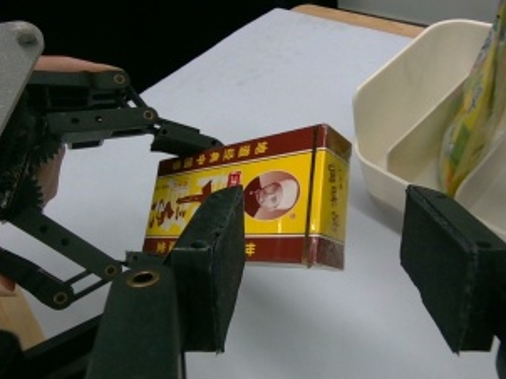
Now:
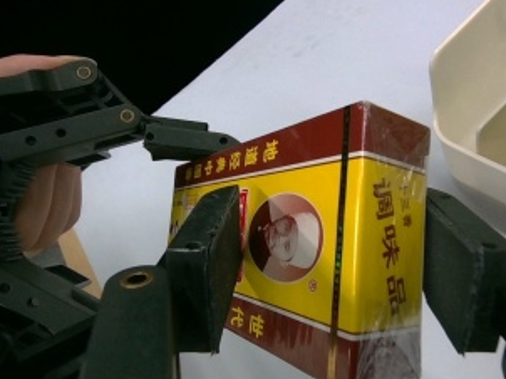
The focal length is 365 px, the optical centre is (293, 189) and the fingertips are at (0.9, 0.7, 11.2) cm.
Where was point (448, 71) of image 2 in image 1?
[366, 106]
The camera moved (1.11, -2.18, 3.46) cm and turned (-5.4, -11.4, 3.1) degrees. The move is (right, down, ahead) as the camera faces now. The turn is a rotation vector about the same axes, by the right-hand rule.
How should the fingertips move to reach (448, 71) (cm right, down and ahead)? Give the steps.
Same point in image 1: (366, 106)
Lens distortion: small
With the camera's turn undone = (366, 106) rotated by (5.4, 11.4, -3.1) degrees = (443, 56)
Shift in y = 56 - 71 = -15 px
Pixels from centre = 56 - 189 = -133 px
Depth = (focal length * move down - pixels from centre * move ahead) / shift = (365 * (-2.18) - (-133) * 3.46) / (-15) = (-795.7 - (-460.18)) / (-15) = -335.52 / (-15) = 22.4 cm
Right of the camera = (x - centre x) * depth / focal length = (448 - 293) * 22.4 / 365 = 9.5 cm
Down from the camera = (y - centre y) * depth / focal length = (71 - 189) * 22.4 / 365 = -7.2 cm
From the fingertips = (right, down, depth) - fingertips = (9.5, -7.2, 22.4) - (0.9, 0.7, 11.2) = (8.6, -7.9, 11.2) cm
Between the fingers? no
